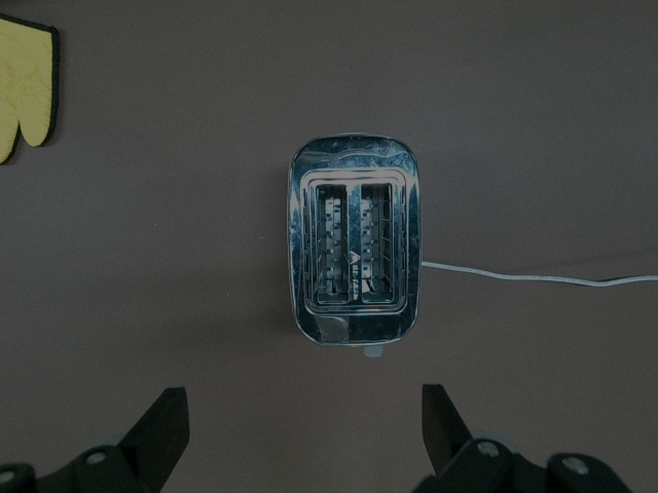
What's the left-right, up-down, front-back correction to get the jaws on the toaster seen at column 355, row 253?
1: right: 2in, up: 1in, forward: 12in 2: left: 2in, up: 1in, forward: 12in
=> 1
